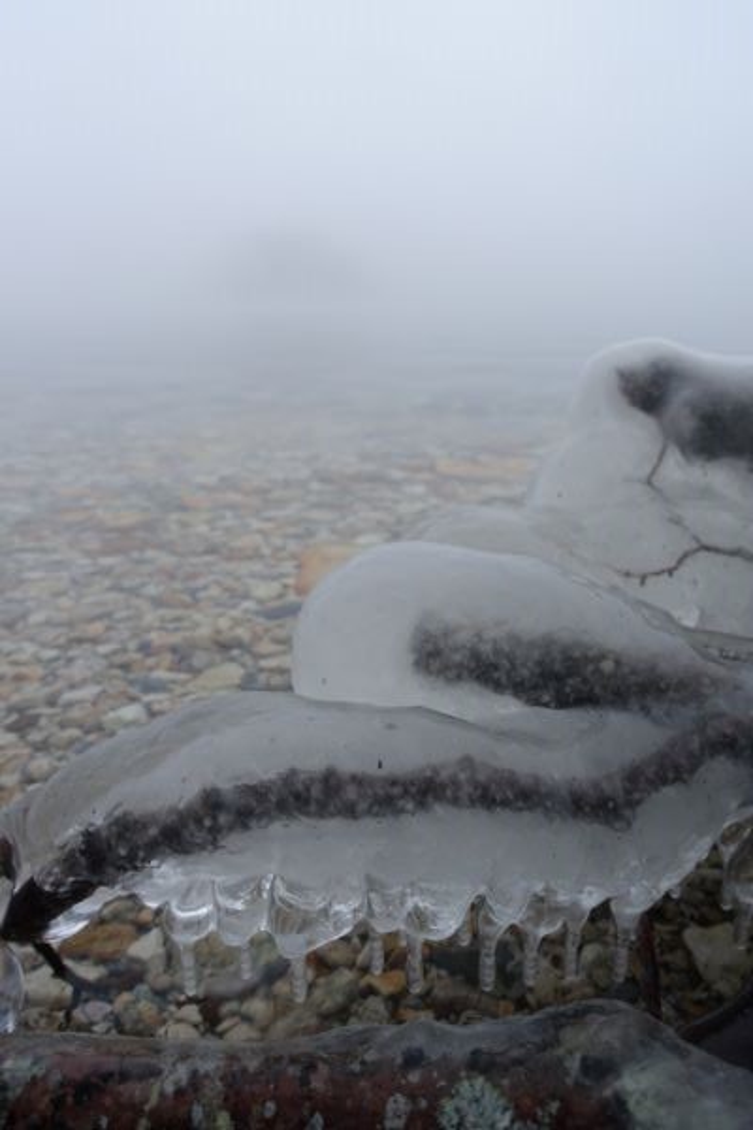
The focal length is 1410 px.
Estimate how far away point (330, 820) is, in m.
0.791
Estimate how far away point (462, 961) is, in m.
1.070
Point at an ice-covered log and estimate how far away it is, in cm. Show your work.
Position in the image: (486, 637)
Endpoints: (298, 622), (731, 678)
Apparent size = √((731 - 298)² + (678 - 622)²) = 437 px
Physical size ≈ 29.0 cm
Distance = focal length × physical size / apparent size = 1410 × 29.0 / 437 = 93.6 cm
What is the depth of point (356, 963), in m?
1.080
